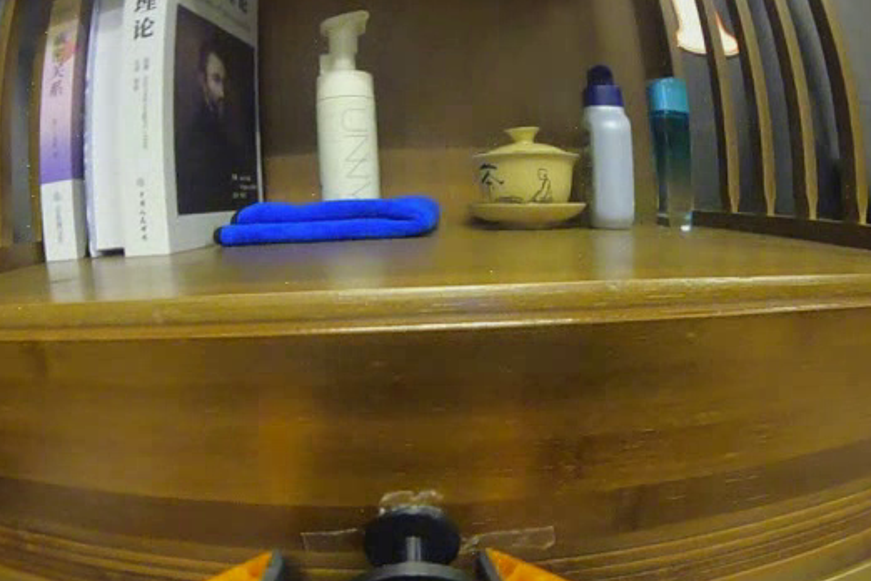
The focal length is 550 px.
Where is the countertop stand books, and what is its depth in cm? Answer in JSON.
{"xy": [156, 95], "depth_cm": 28.4}
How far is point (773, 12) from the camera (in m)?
0.232
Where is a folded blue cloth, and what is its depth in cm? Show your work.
Pixel: (329, 221)
Edges: (227, 225), (440, 215)
Apparent size = √((440 − 227)² + (225 − 215)²) = 213 px
Real size ≈ 13.7 cm
Distance = focal length × real size ÷ apparent size = 550 × 13.7 ÷ 213 = 35.4 cm
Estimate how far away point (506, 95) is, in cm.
45.3
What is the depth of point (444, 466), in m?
0.137
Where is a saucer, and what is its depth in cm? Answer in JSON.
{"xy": [529, 216], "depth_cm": 35.7}
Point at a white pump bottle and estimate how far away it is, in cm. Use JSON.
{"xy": [346, 112], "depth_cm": 35.9}
